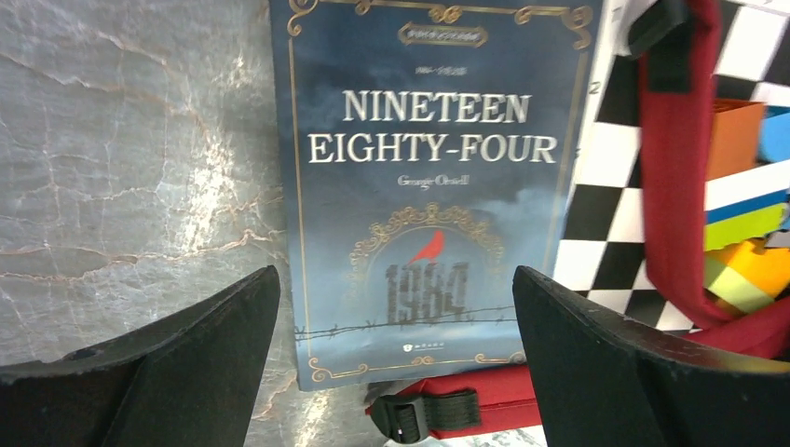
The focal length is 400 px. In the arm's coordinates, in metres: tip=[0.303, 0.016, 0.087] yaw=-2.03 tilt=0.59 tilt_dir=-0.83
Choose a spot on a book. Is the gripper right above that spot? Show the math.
Book: at (429, 186)
Going straight down, the gripper lands at: (369, 225)
Error right in the picture ≈ 0.030 m
Error up in the picture ≈ 0.018 m
Picture right, in the arm's axes = (cos(yaw), sin(yaw)) = (cos(-2.03), sin(-2.03)) = (-0.443, -0.896)
Picture up, in the arm's axes = (-sin(yaw), cos(yaw)) = (0.896, -0.443)
Move = error right · picture right + error up · picture up = 0.030 · (-0.443, -0.896) + 0.018 · (0.896, -0.443) = (0.003, -0.035) m
New position = tip + move = (0.303, 0.016) + (0.003, -0.035) = (0.306, -0.019) m
Length of the move = √(0.003² + (-0.035)²) = 0.035 m
Lined up (within 0.02 m)? 0.035 ≥ 0.02, so no
